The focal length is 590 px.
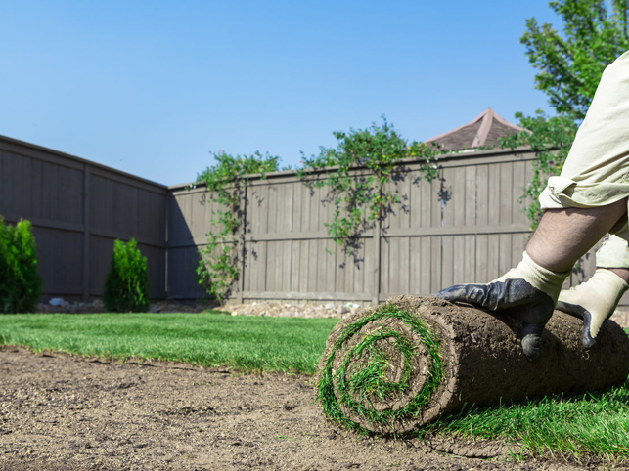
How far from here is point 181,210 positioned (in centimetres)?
1273

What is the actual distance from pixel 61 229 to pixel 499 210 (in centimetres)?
768

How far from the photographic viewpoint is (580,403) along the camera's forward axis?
1949 mm

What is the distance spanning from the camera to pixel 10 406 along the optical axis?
233cm

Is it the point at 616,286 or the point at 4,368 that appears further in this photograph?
the point at 4,368

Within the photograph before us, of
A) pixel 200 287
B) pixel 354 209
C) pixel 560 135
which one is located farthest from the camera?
pixel 200 287

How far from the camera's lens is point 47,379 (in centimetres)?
290

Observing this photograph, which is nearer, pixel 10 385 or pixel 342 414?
pixel 342 414

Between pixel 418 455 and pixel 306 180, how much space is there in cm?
914

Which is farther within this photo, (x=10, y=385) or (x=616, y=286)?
(x=10, y=385)

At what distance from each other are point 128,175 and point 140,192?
43cm

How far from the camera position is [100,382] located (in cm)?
283

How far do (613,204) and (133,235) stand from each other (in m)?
11.8

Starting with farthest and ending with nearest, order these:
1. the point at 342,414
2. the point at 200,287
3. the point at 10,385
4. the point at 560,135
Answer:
1. the point at 200,287
2. the point at 560,135
3. the point at 10,385
4. the point at 342,414

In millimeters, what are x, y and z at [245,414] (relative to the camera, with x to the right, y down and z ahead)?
(-248, 653, 2172)

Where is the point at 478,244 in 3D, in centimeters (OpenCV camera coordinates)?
(254, 14, 885)

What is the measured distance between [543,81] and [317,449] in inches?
483

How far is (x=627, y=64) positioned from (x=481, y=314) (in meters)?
0.81

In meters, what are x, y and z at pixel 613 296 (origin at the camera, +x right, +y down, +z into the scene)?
(1.07, 0.22, 2.00)

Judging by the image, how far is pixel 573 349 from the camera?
2.00 metres

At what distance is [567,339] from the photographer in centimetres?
198

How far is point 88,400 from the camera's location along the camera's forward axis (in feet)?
8.02

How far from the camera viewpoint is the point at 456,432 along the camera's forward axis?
1.65m
